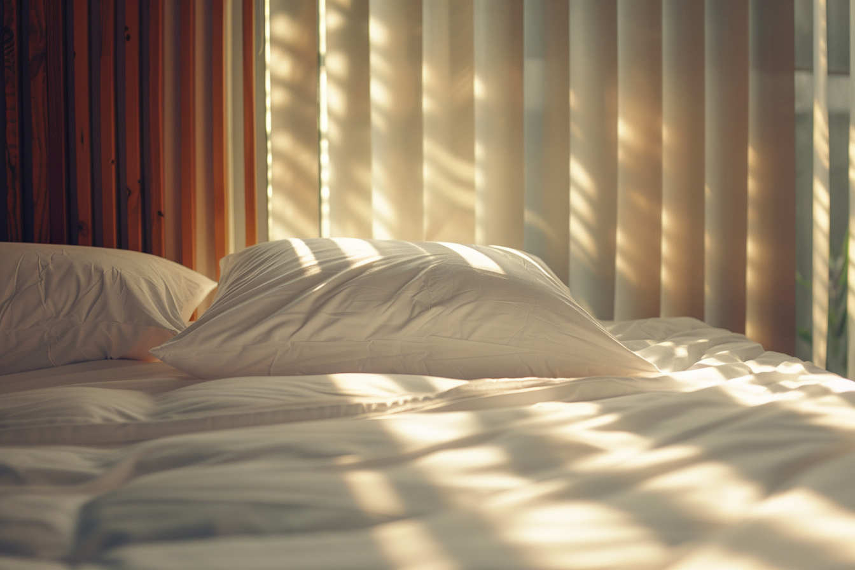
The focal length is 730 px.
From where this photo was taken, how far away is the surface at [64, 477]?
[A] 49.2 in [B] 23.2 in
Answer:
B
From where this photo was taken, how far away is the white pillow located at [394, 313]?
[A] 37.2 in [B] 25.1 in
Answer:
A
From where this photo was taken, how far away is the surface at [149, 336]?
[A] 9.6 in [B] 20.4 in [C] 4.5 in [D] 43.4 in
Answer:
D
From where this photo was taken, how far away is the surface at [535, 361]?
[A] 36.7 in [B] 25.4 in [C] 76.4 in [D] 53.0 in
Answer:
A
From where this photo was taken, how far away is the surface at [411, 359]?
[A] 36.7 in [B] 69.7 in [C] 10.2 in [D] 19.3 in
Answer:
A
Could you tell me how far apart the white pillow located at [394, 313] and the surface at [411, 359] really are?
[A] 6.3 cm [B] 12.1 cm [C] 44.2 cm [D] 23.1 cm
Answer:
A
